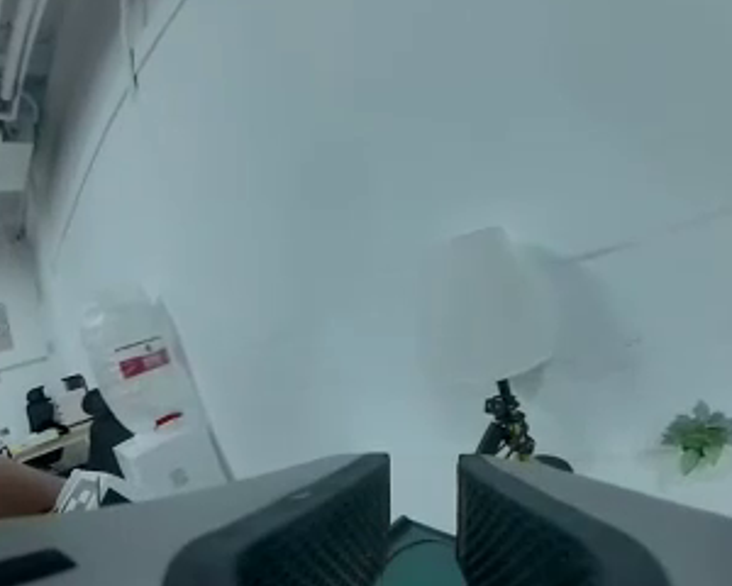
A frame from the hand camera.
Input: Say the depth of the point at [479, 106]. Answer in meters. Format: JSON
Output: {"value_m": 0.506}
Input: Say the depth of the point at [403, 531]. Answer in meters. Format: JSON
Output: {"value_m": 0.408}
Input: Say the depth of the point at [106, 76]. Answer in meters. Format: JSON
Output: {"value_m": 1.570}
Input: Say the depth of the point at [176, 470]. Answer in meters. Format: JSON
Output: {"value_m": 1.245}
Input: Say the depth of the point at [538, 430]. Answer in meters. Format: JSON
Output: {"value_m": 0.543}
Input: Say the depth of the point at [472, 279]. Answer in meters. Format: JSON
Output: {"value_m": 0.431}
